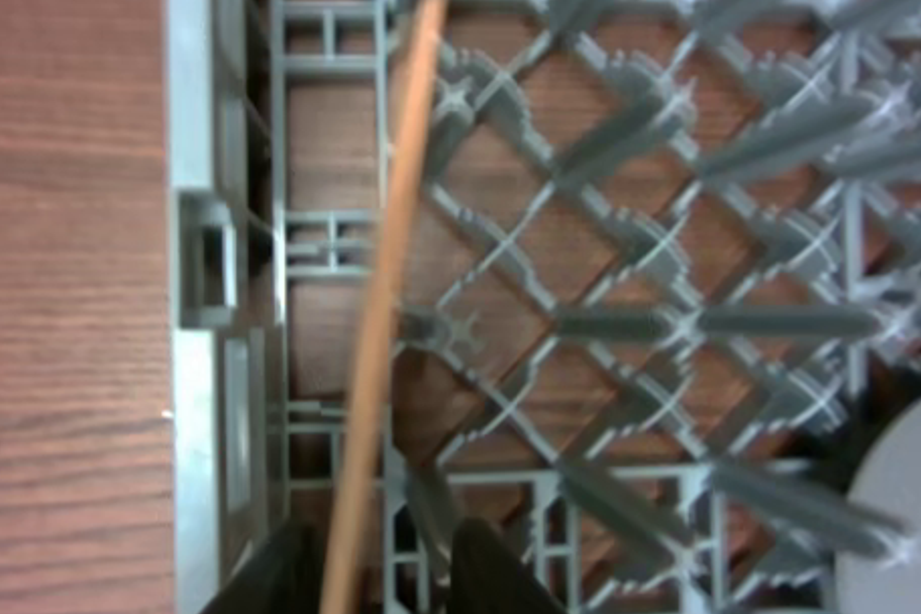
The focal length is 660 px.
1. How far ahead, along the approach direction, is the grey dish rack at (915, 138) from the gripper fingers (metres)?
0.140 m
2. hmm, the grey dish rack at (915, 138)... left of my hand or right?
right
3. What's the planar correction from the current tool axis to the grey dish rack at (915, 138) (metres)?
0.169 m right, 0.035 m up
